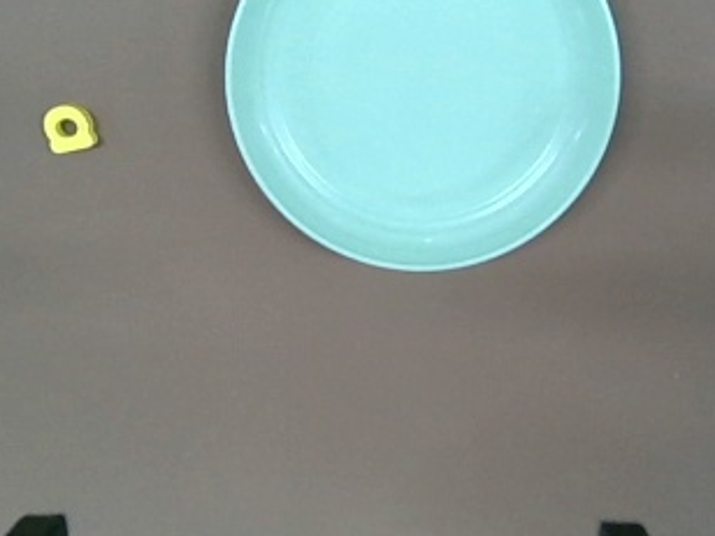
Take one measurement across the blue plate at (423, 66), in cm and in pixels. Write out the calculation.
Real span ~ 19.7 cm
Opposite edges: (226, 75), (618, 75)
Span in pixels = 618 - 226 = 392 px
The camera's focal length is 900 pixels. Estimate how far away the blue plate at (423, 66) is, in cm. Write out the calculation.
Depth = focal length * real span / span in pixels = 900 * 19.7 / 392 = 45.2 cm
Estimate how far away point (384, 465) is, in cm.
55.0
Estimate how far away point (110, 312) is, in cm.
52.3
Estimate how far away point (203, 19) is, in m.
0.469
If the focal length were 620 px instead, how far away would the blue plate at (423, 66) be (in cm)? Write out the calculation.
Depth = focal length * real span / span in pixels = 620 * 19.7 / 392 = 31.2 cm
